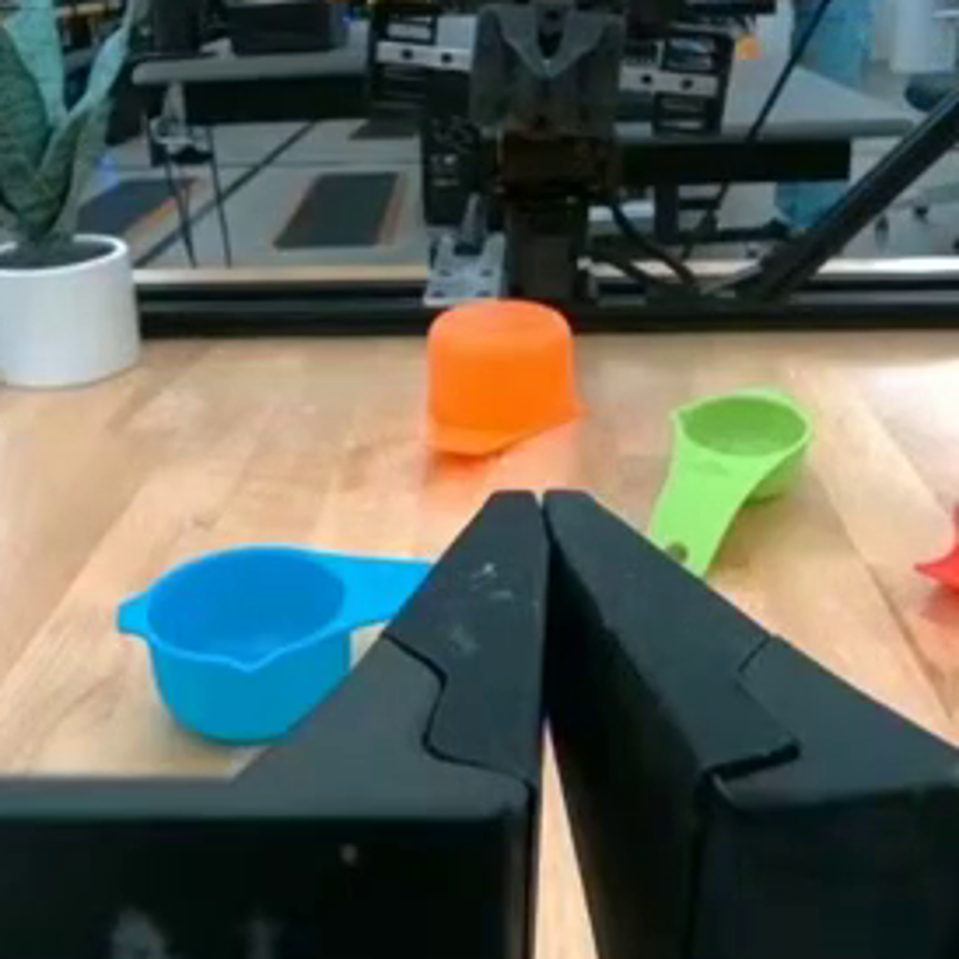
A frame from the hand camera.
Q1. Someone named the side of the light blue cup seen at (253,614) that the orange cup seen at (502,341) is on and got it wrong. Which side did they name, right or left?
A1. Left.

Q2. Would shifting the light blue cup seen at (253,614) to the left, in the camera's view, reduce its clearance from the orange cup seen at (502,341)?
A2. No.

